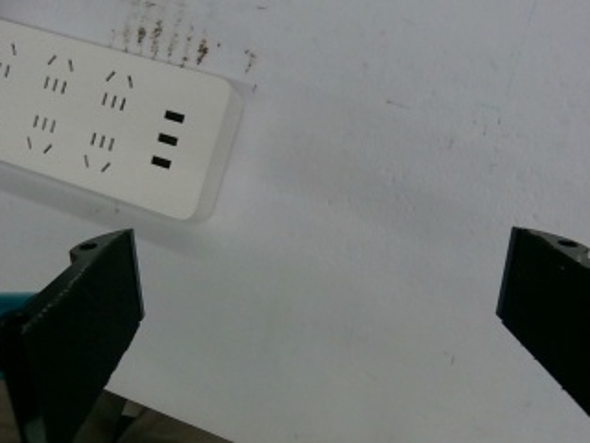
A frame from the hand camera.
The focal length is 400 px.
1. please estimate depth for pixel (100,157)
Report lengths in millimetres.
Roughly 237 mm
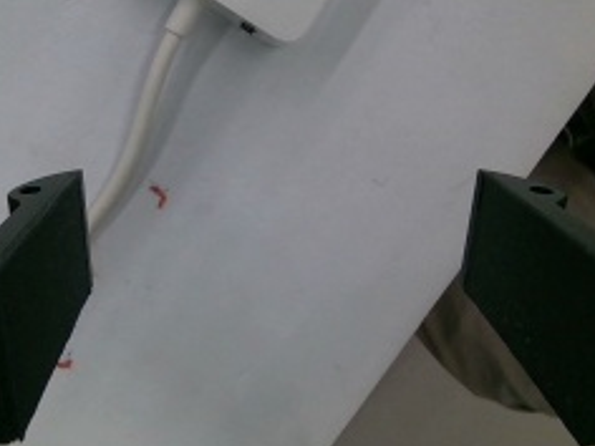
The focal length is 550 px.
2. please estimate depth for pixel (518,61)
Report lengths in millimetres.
Roughly 258 mm
